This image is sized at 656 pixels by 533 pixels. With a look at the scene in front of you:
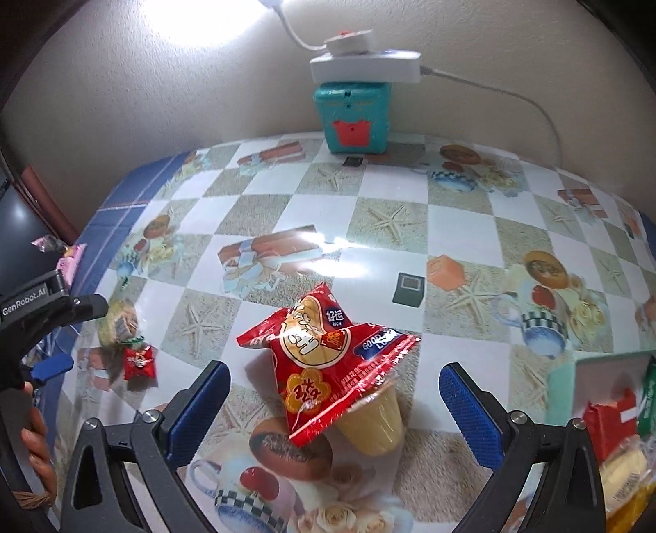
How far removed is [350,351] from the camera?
11.7cm

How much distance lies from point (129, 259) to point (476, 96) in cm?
48.4

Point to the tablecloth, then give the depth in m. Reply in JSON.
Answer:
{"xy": [287, 197], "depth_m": 0.242}

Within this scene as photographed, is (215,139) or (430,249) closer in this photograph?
(430,249)

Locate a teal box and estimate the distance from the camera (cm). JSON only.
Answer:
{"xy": [355, 119], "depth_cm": 22.4}

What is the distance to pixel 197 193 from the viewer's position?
0.28 meters

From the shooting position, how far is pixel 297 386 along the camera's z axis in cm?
10.3

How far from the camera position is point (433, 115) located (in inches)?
9.96

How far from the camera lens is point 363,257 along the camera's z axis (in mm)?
191

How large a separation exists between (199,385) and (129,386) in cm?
15.9

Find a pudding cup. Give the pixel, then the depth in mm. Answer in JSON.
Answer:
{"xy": [371, 422], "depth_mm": 105}

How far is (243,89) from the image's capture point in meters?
0.27

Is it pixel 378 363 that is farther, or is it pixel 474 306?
pixel 474 306

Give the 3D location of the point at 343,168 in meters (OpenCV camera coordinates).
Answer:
(0.012, -0.134, 0.257)

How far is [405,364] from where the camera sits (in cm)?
14.7

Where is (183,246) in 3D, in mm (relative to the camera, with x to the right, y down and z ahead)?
(-159, -46, 232)

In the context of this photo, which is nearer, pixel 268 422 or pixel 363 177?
pixel 268 422

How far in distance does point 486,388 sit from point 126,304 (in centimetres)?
33.3

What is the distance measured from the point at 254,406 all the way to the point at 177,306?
117 mm

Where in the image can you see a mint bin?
[574,386]

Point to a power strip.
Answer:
[365,66]

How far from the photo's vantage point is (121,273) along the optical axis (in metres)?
0.23
